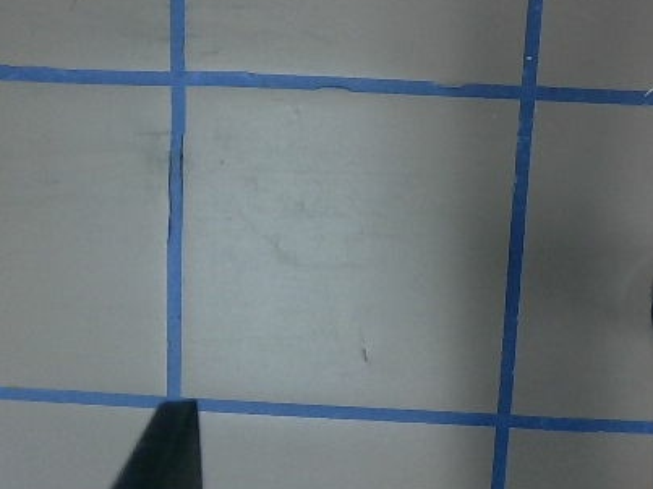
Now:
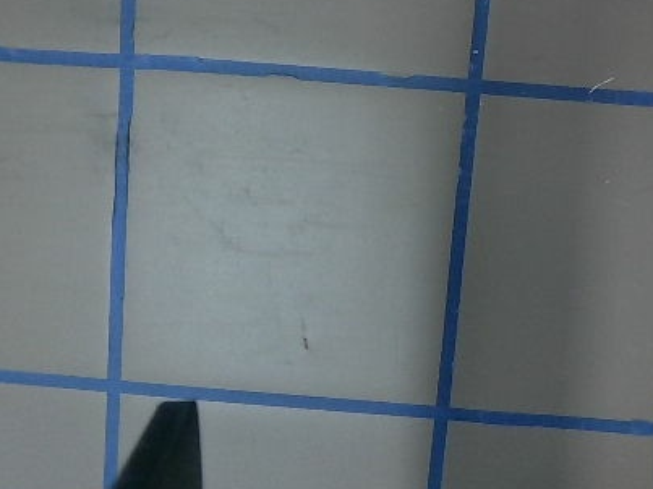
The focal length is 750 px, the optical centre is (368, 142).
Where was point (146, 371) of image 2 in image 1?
[206, 387]
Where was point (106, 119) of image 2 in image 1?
[158, 137]
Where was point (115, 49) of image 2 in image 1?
[166, 67]
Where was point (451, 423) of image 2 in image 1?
[513, 430]
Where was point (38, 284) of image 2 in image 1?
[95, 303]
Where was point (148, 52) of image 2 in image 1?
[199, 69]
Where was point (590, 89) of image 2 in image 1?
[645, 93]
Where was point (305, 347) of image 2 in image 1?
[364, 359]
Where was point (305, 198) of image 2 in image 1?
[360, 210]
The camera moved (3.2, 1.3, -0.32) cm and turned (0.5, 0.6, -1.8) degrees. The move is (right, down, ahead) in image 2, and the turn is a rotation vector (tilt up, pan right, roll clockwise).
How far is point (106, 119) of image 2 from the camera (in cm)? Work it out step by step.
Same point in image 1: (158, 137)
Lens distortion: small
Corrected for the turn = (158, 137) rotated by (-0.5, -0.6, 1.8) degrees = (150, 137)
Shift in x = 150 - 106 = 44 px
Pixels from centre = 150 - 368 = -218 px
Depth = (focal length × move right - pixels from centre × move ahead) / shift = (750 × 3.2 - (-218) × (-0.32)) / 44 = (2400 - 69.76) / 44 = 2330.24 / 44 = 53.0 cm
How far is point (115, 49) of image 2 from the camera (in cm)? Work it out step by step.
Same point in image 1: (166, 67)
Lens distortion: small
Corrected for the turn = (166, 67) rotated by (-0.5, -0.6, 1.8) degrees = (160, 67)
Shift in x = 160 - 115 = 45 px
Pixels from centre = 160 - 368 = -208 px
Depth = (focal length × move right - pixels from centre × move ahead) / shift = (750 × 3.2 - (-208) × (-0.32)) / 45 = (2400 - 66.56) / 45 = 2333.44 / 45 = 51.9 cm
